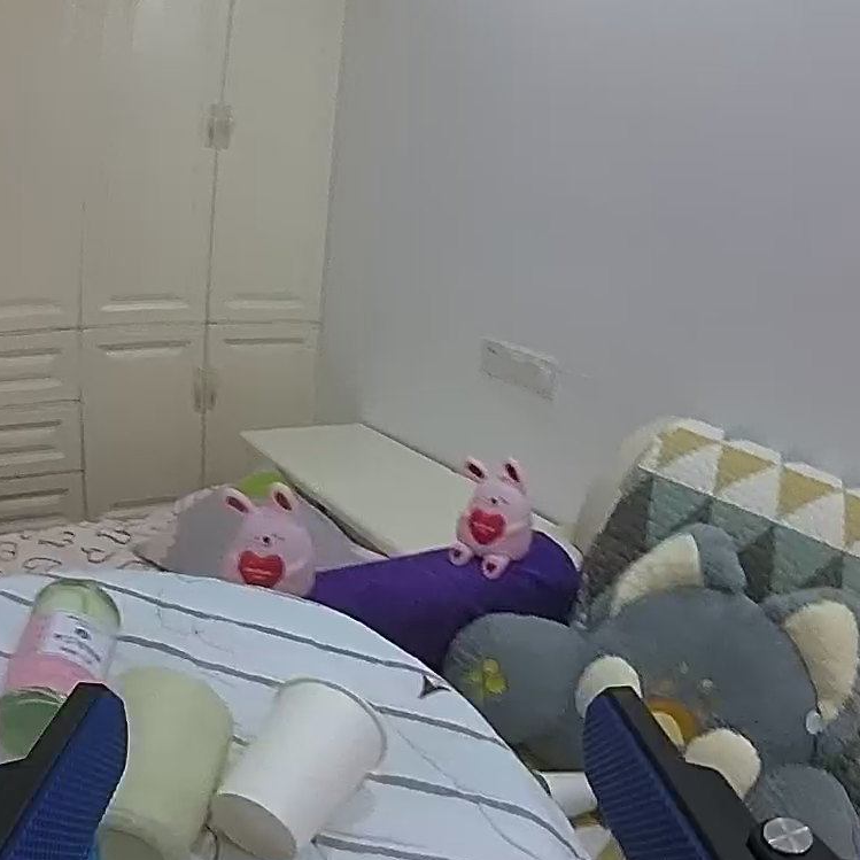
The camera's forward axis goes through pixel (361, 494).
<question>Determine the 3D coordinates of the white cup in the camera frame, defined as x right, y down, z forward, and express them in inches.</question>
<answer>[-1.0, 5.1, 13.3]</answer>
